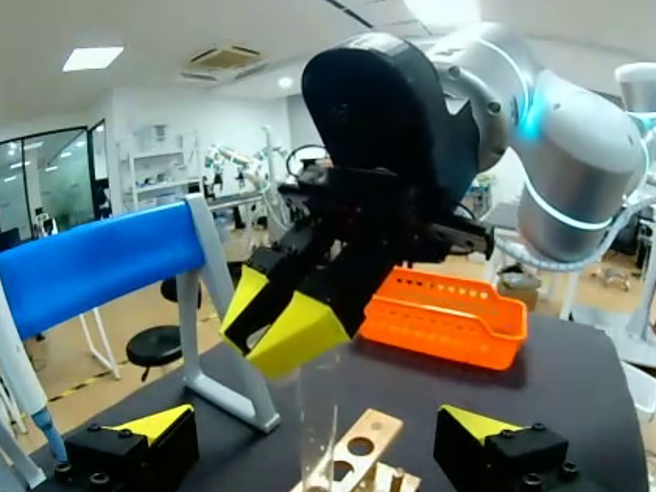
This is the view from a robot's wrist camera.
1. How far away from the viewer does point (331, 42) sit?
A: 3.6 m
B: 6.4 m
A: 3.6 m
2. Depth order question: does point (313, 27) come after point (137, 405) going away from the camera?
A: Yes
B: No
A: Yes
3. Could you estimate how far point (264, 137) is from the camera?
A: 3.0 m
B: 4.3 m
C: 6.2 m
C: 6.2 m
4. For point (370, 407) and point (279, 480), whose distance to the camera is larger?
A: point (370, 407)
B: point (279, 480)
A: point (370, 407)
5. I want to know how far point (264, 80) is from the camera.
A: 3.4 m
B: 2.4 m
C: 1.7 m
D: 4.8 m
D: 4.8 m
